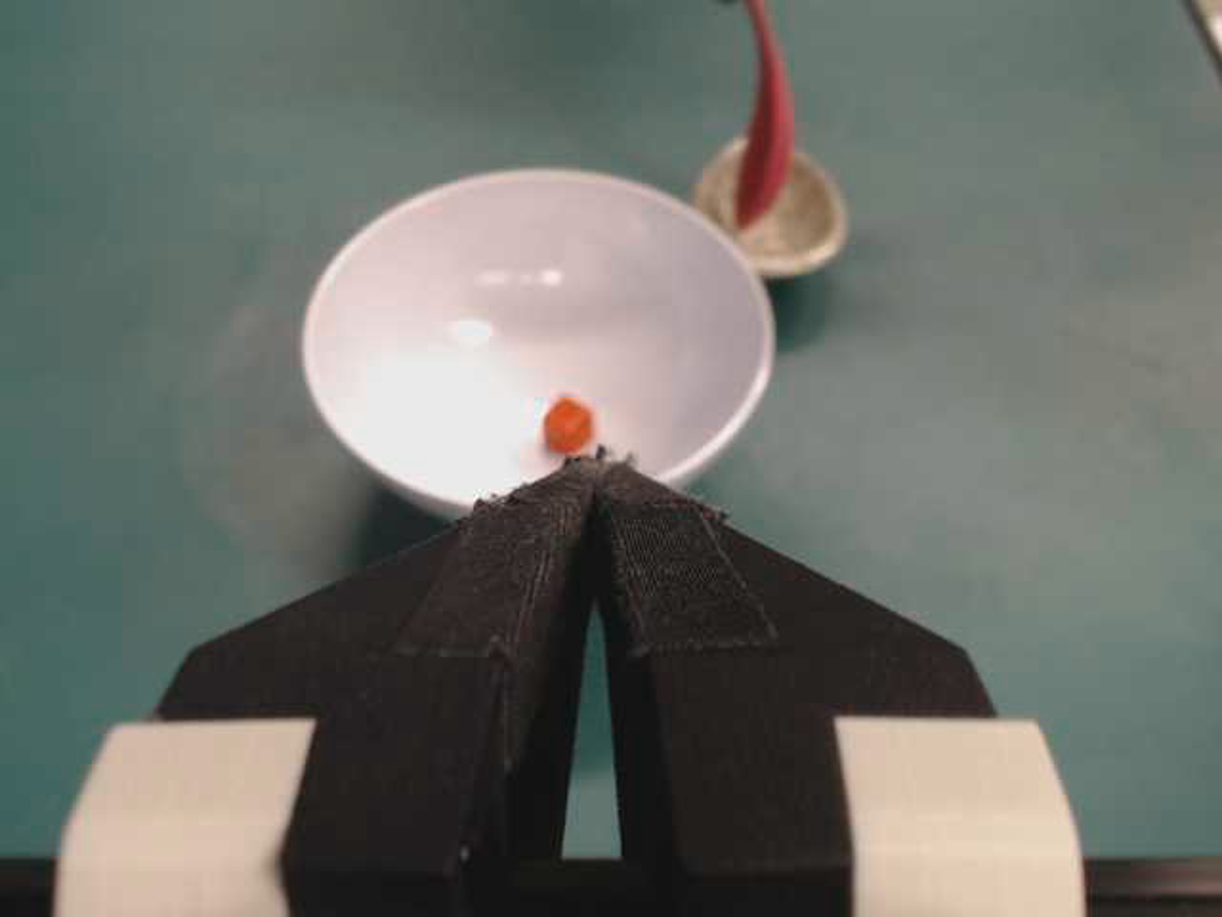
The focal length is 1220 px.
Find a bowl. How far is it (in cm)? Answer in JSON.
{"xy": [442, 308], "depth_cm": 27.2}
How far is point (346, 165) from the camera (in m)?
0.335
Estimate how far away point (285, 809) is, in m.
0.066
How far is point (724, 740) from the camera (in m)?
0.071
